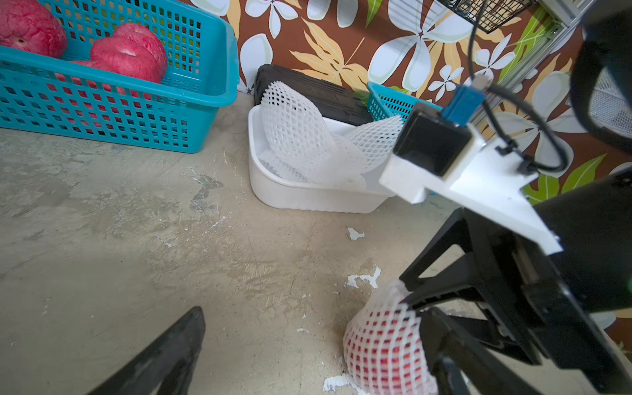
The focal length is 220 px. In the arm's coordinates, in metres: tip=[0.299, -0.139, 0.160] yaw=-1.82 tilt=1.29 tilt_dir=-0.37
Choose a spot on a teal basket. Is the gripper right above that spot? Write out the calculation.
Teal basket: pixel (60, 97)
Going straight down, the gripper lands at: (247, 379)
Offset right in the picture ≈ -0.237 m
Offset up in the picture ≈ 0.186 m
Picture right, in the arm's axes = (cos(yaw), sin(yaw)) = (cos(-1.82), sin(-1.82)) = (-0.247, -0.969)
Picture up, in the arm's axes = (-sin(yaw), cos(yaw)) = (0.969, -0.247)
Move = offset right × picture right + offset up × picture up = -0.237 × (-0.247, -0.969) + 0.186 × (0.969, -0.247) = (0.239, 0.184) m
Goal = tip + move = (0.299, -0.139) + (0.239, 0.184) = (0.538, 0.045) m
Distance to move = √(0.239² + 0.184²) = 0.302 m
Lined up (within 0.02 m)? 0.302 ≥ 0.02, so no
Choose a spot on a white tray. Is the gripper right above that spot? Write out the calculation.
White tray: pixel (281, 194)
Going straight down, the gripper lands at: (247, 379)
Offset right in the picture ≈ -0.002 m
Offset up in the picture ≈ 0.168 m
Picture right, in the arm's axes = (cos(yaw), sin(yaw)) = (cos(-1.82), sin(-1.82)) = (-0.247, -0.969)
Picture up, in the arm's axes = (-sin(yaw), cos(yaw)) = (0.969, -0.247)
Move = offset right × picture right + offset up × picture up = -0.002 × (-0.247, -0.969) + 0.168 × (0.969, -0.247) = (0.163, -0.040) m
Goal = tip + move = (0.299, -0.139) + (0.163, -0.040) = (0.462, -0.179) m
Distance to move = √(0.163² + (-0.040)²) = 0.168 m
Lined up (within 0.02 m)? 0.168 ≥ 0.02, so no
